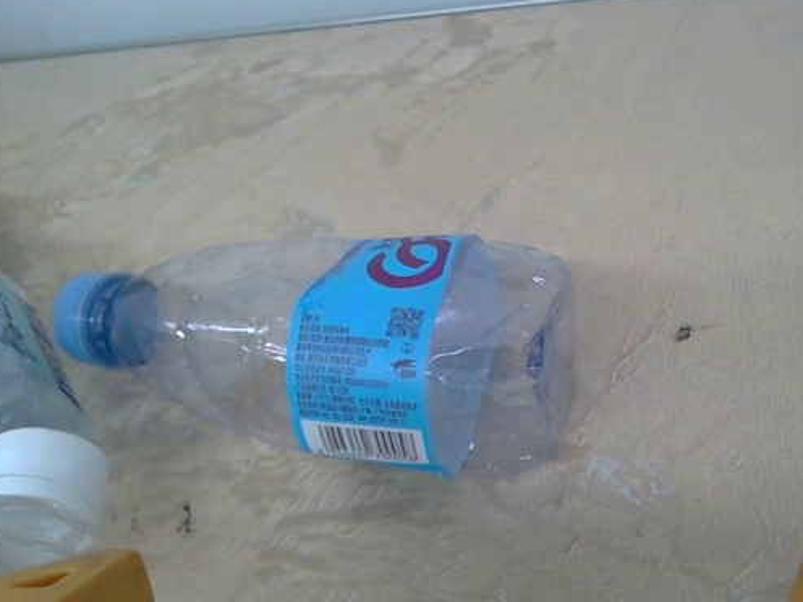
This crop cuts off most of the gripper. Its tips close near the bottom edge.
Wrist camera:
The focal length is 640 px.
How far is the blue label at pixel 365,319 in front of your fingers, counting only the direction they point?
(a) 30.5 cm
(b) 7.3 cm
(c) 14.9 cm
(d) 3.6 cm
b
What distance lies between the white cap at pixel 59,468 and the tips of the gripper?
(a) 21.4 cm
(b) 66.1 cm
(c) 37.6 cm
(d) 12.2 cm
d
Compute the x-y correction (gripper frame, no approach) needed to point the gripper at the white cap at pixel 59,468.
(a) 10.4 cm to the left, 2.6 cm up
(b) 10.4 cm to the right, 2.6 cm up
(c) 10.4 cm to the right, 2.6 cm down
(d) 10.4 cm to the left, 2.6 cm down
d
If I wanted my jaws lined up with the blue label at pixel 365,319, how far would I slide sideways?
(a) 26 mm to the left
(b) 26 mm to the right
a
